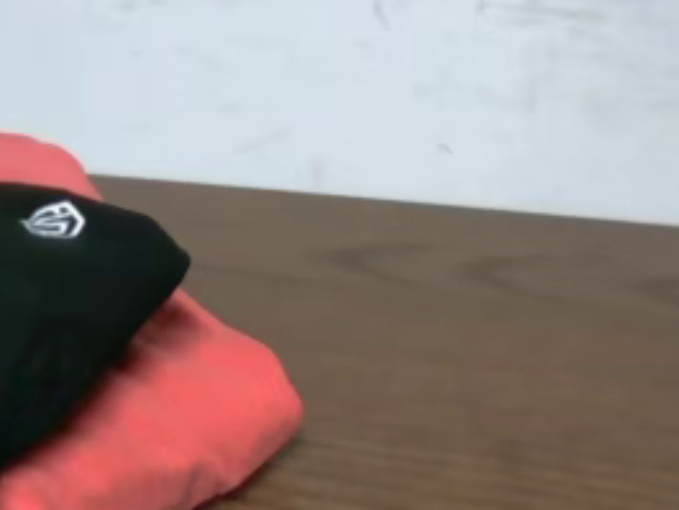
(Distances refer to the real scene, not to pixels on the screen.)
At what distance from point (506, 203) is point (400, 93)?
11.0cm

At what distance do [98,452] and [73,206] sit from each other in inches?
3.53

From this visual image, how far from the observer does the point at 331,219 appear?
578 mm

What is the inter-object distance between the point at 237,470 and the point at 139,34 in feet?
1.166

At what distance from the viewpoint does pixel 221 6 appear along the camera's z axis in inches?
22.19

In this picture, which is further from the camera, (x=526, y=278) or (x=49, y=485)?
(x=526, y=278)

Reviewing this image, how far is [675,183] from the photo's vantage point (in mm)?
586

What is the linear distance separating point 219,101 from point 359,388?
26.9 centimetres

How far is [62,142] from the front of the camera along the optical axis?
61.7 cm

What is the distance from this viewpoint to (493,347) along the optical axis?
0.447m

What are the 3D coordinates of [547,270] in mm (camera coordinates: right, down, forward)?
(132, 11, 531)

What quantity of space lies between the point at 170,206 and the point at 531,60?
0.262m

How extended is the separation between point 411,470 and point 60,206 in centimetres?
18.0

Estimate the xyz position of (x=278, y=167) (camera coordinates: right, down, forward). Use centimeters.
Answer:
(-4.4, -6.1, 60.9)

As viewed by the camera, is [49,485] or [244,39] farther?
[244,39]

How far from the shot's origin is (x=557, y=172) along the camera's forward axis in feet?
1.939

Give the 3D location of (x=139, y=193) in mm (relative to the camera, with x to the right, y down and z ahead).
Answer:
(-142, -43, 597)

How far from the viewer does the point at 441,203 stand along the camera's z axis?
60.9cm

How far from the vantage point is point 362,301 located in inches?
19.04

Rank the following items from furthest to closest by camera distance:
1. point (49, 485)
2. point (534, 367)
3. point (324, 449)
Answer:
point (534, 367) > point (324, 449) > point (49, 485)

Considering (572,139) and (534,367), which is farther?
(572,139)

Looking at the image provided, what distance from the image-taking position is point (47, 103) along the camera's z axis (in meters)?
0.606

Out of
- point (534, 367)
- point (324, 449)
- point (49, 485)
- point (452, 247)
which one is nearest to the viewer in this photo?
point (49, 485)
